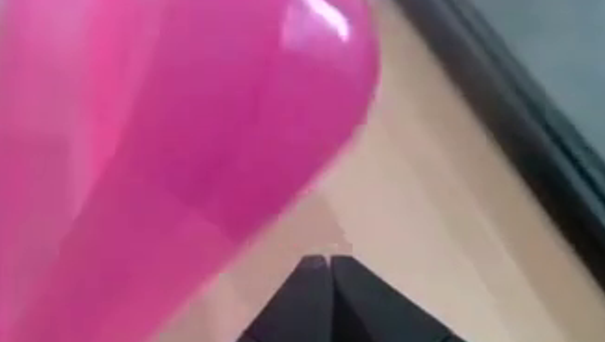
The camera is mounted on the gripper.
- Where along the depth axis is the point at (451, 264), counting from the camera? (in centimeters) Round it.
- ~24 centimeters
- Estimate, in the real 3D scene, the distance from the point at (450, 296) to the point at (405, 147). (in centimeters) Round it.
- ~7 centimeters
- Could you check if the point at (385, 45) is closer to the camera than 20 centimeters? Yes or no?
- no
